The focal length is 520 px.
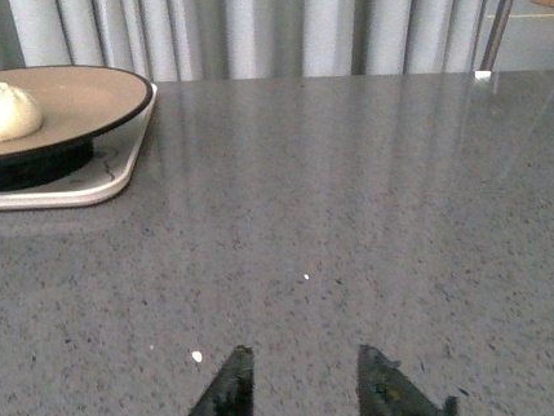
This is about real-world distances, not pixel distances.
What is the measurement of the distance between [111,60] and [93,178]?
26.8cm

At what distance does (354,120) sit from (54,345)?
0.381 meters

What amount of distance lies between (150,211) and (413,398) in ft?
0.985

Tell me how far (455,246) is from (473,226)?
30 millimetres

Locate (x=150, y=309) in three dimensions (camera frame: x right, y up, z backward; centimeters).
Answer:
(-6.6, -5.3, -26.2)

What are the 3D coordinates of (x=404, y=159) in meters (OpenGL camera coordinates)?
(0.106, 0.040, -0.437)

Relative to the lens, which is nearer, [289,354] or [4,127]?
[289,354]

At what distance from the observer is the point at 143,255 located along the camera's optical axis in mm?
309

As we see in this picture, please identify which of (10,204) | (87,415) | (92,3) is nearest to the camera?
(87,415)

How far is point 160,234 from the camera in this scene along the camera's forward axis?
1.085 ft

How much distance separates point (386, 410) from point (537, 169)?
15.34 inches

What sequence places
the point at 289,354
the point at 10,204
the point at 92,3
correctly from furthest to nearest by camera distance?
the point at 92,3
the point at 10,204
the point at 289,354

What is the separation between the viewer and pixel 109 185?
36.3 cm

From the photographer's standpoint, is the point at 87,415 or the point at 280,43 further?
the point at 280,43

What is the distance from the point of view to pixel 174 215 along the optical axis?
354 mm

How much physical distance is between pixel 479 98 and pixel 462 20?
104 mm

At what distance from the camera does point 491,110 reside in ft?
1.833

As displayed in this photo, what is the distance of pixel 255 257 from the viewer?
1.005 ft

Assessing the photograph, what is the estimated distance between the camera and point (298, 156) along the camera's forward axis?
1.463 ft

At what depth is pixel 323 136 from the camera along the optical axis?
1.616 ft

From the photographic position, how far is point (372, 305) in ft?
0.875

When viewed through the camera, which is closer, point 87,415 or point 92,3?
point 87,415

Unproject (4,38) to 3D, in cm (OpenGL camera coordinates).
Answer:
(-33.3, 20.7, -62.5)
